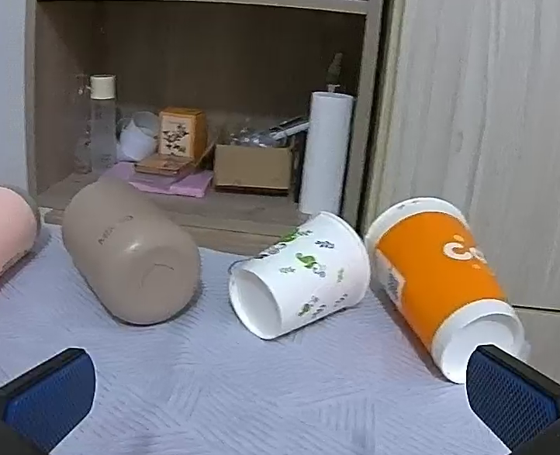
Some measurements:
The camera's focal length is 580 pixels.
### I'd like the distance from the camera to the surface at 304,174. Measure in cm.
85.6cm from the camera.

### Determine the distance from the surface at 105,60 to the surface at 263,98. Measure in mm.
~302mm

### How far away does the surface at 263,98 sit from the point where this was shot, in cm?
That's 101.9cm.

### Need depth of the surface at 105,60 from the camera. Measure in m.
Approximately 0.999m.

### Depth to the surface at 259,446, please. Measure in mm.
About 290mm.

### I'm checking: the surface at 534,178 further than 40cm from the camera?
Yes.

